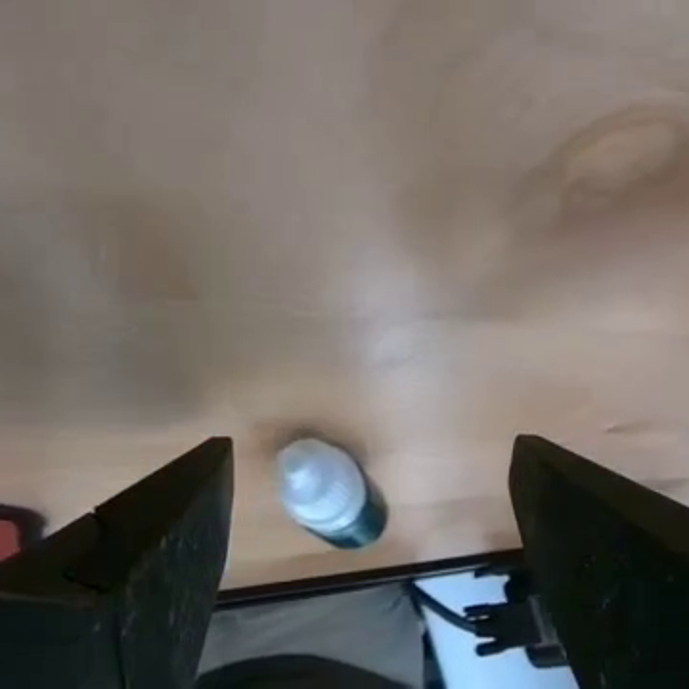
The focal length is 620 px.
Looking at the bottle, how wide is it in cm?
1.7 centimeters
